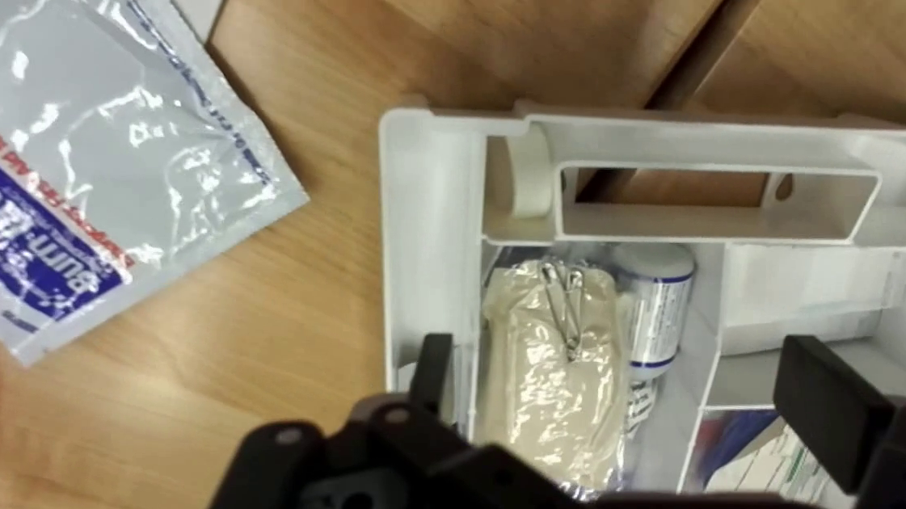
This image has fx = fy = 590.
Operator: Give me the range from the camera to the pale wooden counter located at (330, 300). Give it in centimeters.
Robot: 25.1 centimeters.
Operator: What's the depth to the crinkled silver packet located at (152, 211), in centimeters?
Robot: 21.7 centimeters.
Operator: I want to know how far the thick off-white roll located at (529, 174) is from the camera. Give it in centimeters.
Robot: 19.1 centimeters.
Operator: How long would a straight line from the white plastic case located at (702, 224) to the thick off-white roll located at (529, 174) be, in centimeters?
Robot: 7.7 centimeters.
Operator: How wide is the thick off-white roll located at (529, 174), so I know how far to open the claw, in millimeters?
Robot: 14 millimeters.
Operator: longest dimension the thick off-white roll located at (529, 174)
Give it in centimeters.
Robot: 3.0 centimeters.
